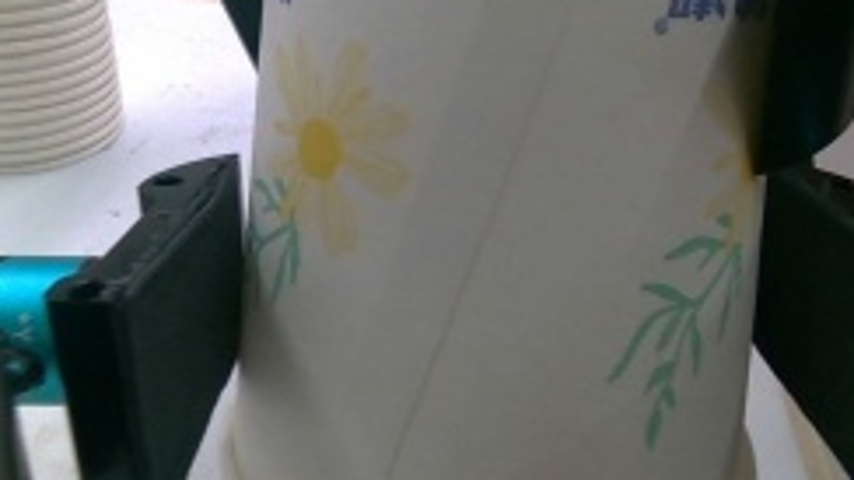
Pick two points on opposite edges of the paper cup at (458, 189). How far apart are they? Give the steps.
True size ≈ 5.1 cm
Edges: (254, 176), (757, 209)
Apparent size = √((757 - 254)² + (209 - 176)²) = 504 px
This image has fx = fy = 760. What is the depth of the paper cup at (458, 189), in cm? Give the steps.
Depth = focal length × true size / apparent size = 760 × 5.1 / 504 = 7.7 cm
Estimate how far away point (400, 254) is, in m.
0.07
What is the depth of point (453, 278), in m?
0.07
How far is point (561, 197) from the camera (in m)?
0.07
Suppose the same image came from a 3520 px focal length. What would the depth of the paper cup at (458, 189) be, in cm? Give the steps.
Depth = focal length × true size / apparent size = 3520 × 5.1 / 504 = 35.6 cm
